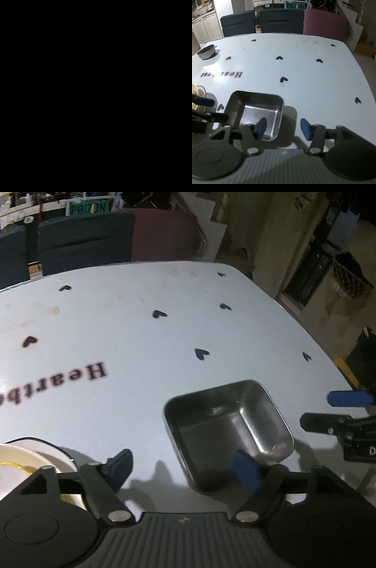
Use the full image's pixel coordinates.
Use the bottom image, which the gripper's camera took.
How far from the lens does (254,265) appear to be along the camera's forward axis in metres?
2.697

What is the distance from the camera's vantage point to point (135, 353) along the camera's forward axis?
1.043ft

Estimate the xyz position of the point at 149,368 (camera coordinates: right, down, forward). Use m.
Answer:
(-0.054, -0.016, 0.305)

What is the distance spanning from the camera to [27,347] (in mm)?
279

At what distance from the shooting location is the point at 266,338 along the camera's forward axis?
0.425 meters

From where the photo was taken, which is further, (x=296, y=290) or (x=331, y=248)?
(x=296, y=290)

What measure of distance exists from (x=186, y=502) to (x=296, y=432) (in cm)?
19.8

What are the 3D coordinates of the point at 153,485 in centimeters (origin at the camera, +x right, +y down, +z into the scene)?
(-3.7, 11.2, 20.8)

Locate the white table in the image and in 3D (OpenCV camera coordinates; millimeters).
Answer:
(126, 342), at (-96, -60, 329)

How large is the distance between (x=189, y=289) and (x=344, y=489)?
1.632ft

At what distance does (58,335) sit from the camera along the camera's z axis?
12.10 inches

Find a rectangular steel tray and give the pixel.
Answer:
(228,420)

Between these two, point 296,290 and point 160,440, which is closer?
point 160,440

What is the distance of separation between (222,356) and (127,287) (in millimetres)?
266

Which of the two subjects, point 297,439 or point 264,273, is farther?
point 264,273

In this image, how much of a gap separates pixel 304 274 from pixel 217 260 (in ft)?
3.643

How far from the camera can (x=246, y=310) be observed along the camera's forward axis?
480 millimetres

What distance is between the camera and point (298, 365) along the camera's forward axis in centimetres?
39.7

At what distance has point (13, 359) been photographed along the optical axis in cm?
25.9
